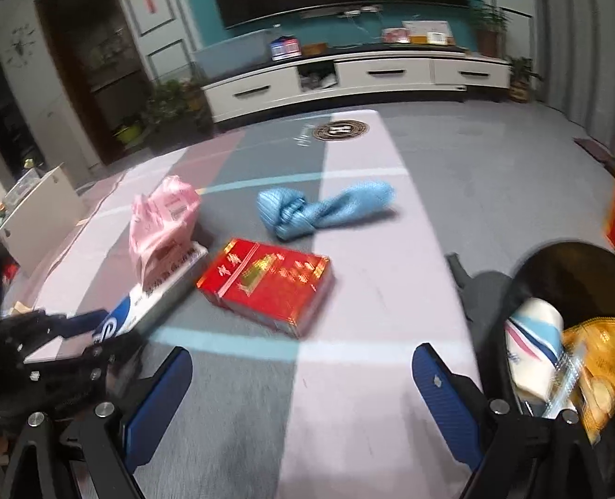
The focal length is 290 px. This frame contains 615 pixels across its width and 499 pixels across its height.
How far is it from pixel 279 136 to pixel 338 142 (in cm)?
10.7

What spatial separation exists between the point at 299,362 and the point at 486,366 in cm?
12.6

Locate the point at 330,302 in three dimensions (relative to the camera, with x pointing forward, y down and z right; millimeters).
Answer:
(201, 37, 17)

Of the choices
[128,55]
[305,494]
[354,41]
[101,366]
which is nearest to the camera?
[305,494]

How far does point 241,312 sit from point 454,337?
0.148m

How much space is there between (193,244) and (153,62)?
224.3cm

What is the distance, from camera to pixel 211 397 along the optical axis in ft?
0.539

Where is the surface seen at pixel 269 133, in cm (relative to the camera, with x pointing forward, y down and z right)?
(45.6, -19.7, -6.4)

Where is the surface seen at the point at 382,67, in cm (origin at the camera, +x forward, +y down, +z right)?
(145.5, -111.6, 45.4)

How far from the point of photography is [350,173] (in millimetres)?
315

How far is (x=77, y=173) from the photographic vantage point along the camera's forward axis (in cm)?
224.0

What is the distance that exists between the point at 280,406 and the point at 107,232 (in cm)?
37.3

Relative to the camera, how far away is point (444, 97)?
1.572m

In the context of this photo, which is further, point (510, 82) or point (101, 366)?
point (510, 82)

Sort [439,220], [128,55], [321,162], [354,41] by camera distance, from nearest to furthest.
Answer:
[321,162] → [439,220] → [354,41] → [128,55]

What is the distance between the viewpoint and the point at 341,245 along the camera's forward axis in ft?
0.780

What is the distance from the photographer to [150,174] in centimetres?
46.7

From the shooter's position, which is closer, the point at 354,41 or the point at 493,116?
the point at 493,116

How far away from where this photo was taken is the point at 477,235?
2.489 feet

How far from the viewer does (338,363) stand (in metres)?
0.167

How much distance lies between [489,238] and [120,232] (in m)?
0.902

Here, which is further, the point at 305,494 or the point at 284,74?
the point at 284,74

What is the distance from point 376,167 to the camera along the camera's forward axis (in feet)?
1.034
